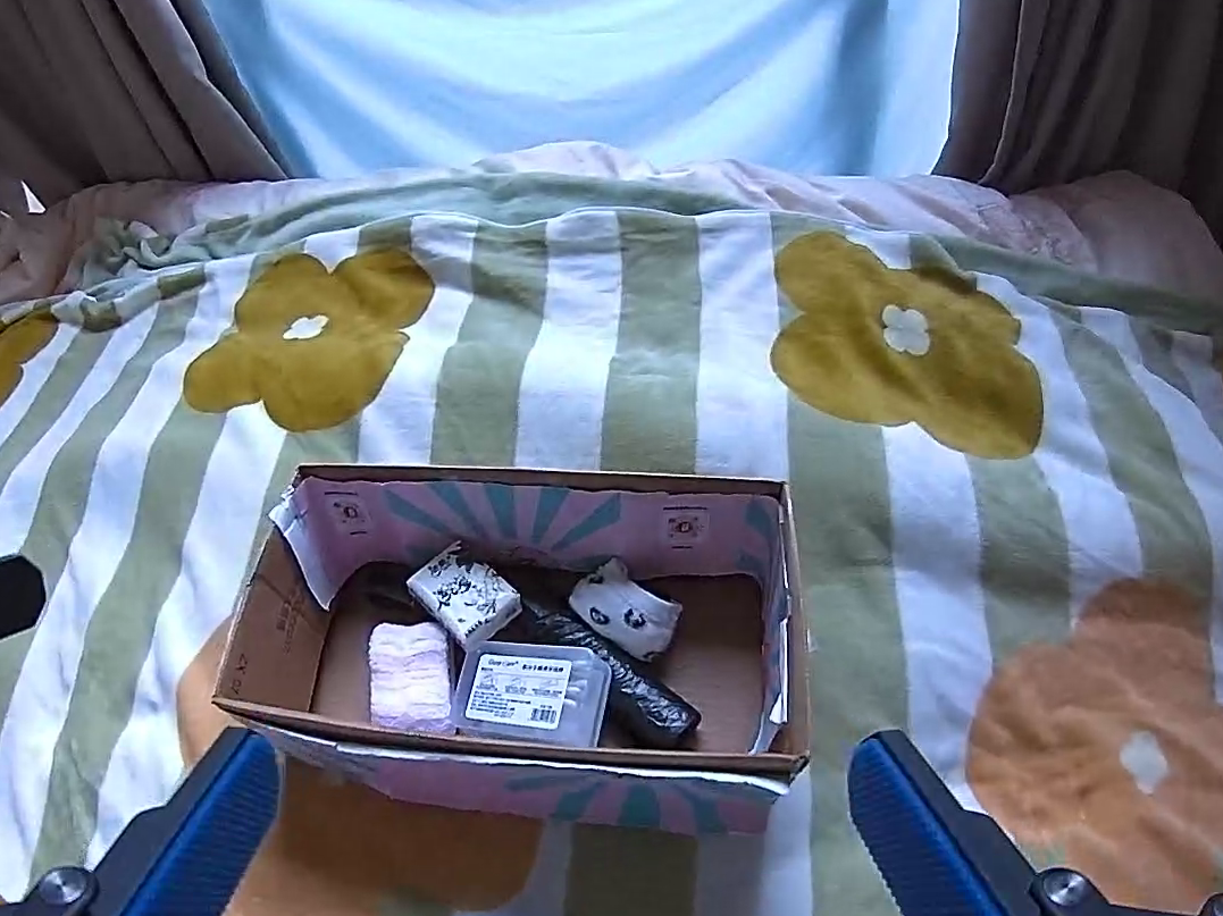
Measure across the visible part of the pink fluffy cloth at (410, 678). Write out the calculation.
Actual size ≈ 5.1 cm
Edge pixels: (369, 680), (451, 678)
Size in pixels = sqrt((451 - 369)^2 + (680 - 678)^2) = 82 px
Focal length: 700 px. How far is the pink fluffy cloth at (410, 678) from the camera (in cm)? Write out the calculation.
Distance = focal length * actual size / size in pixels = 700 * 5.1 / 82 = 43.5 cm
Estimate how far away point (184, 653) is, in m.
0.469
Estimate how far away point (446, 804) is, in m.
0.388
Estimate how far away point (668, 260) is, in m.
0.618
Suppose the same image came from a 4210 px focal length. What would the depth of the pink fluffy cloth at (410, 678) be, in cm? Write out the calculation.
Distance = focal length * actual size / size in pixels = 4210 * 5.1 / 82 = 261.8 cm
